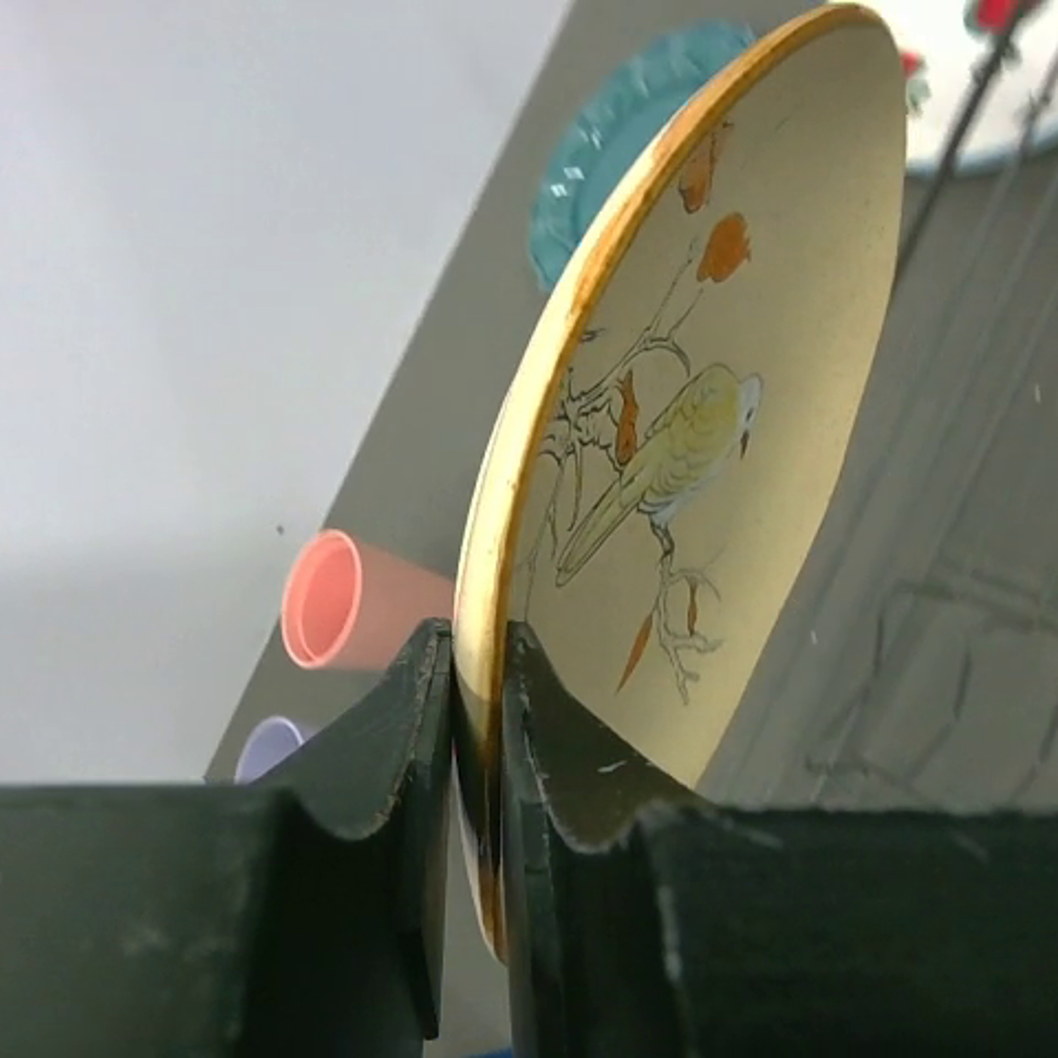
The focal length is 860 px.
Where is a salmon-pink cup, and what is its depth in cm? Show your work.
Location: (373, 605)
Endpoints: (339, 666), (388, 554)
Apparent size = sqrt((388 - 339)^2 + (666 - 554)^2) = 122 px
Actual size: about 7.4 cm
Distance = focal length * actual size / apparent size = 860 * 7.4 / 122 = 52.2 cm
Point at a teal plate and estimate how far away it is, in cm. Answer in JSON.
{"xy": [638, 100], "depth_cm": 61.1}
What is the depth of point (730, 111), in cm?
13.7
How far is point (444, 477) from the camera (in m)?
0.691
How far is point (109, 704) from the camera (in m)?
0.780
